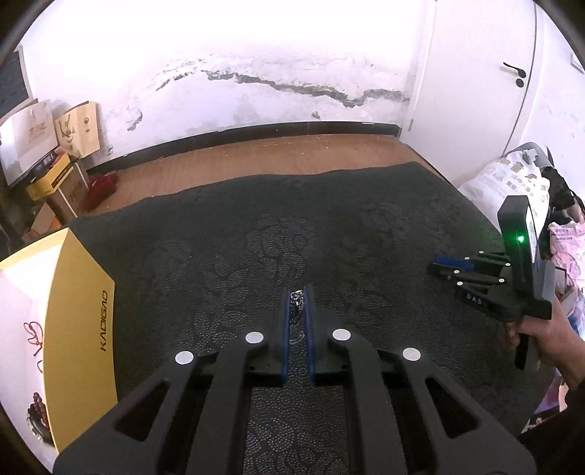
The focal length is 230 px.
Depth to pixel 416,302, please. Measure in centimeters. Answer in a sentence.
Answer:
Pixel 416,302 has a depth from the camera of 23.4cm.
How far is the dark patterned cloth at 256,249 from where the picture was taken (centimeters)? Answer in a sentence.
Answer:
Along the camera's viewing axis, the dark patterned cloth at 256,249 is 27.7cm out.
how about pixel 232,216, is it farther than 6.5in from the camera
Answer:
yes
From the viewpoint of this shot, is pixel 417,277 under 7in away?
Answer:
no
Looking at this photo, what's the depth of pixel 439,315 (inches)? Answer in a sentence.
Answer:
Measured from the camera, pixel 439,315 is 8.7in away.
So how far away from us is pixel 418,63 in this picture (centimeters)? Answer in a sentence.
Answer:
Relative to the camera, pixel 418,63 sits at a depth of 111.2cm.
